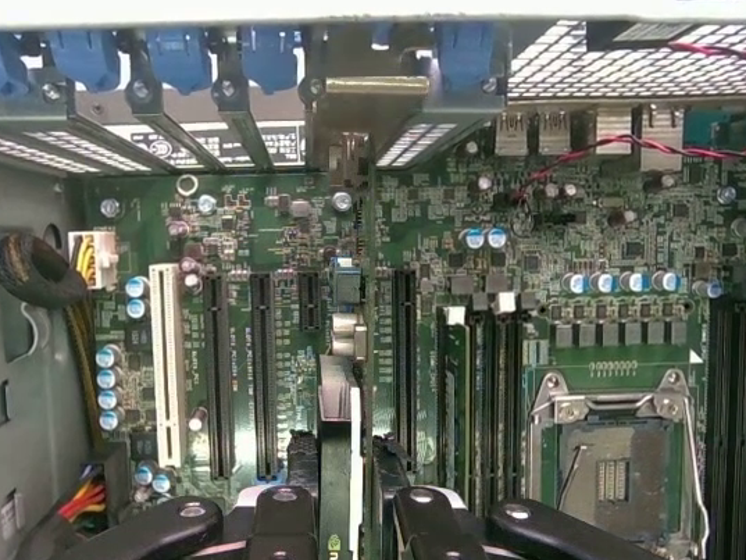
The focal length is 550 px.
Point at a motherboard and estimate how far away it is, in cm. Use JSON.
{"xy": [510, 303], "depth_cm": 22.4}
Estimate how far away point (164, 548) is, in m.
0.087
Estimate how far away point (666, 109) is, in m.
0.207
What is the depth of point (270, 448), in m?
0.243
